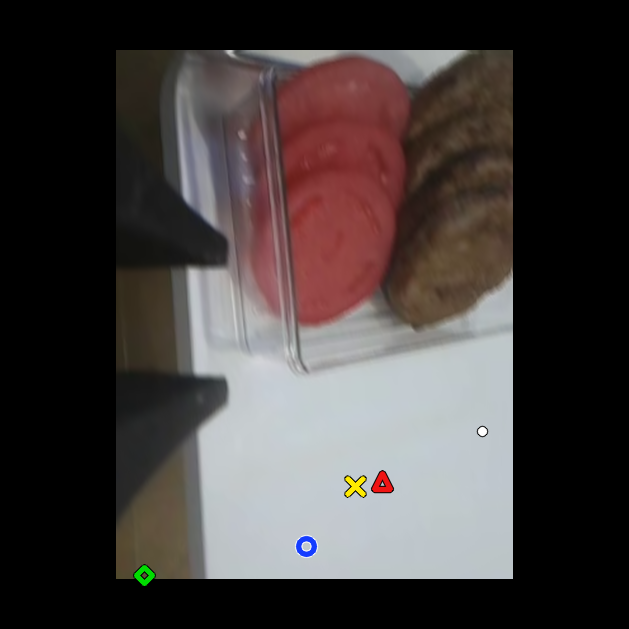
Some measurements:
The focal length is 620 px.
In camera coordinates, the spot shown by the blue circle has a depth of 0.333 m.
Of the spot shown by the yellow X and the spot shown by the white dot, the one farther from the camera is the spot shown by the white dot.
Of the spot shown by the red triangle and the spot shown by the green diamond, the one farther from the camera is the spot shown by the green diamond.
